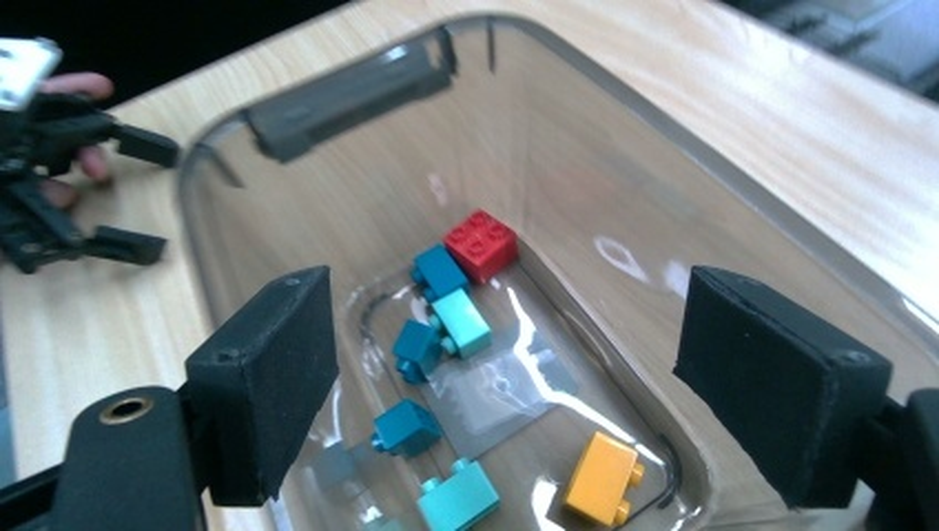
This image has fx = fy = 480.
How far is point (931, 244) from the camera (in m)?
0.276
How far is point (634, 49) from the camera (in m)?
0.399
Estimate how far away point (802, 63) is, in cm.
37.1
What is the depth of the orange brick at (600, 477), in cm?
19.0
